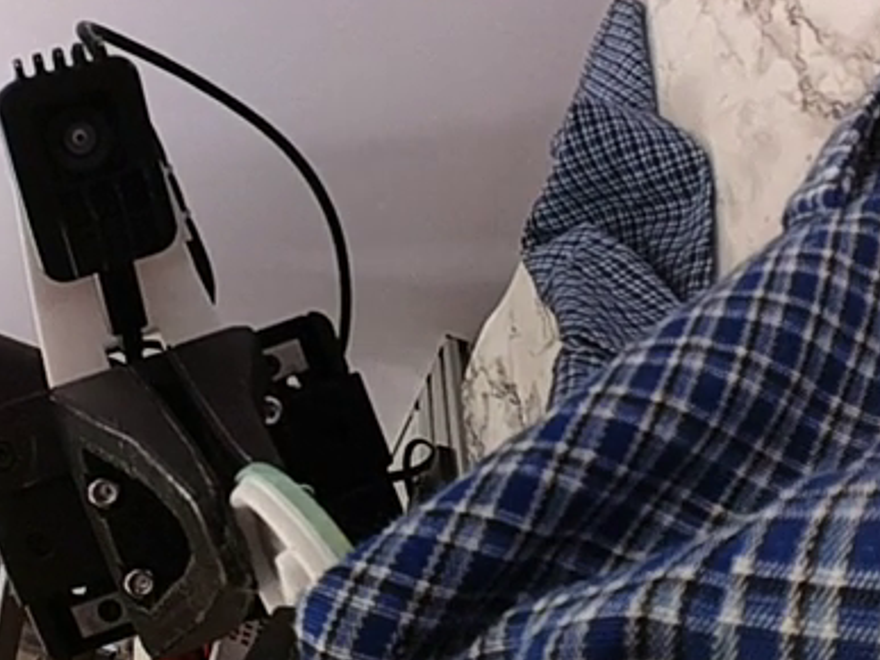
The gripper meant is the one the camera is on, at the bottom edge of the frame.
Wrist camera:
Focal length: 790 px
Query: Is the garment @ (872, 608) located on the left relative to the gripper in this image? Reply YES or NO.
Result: NO
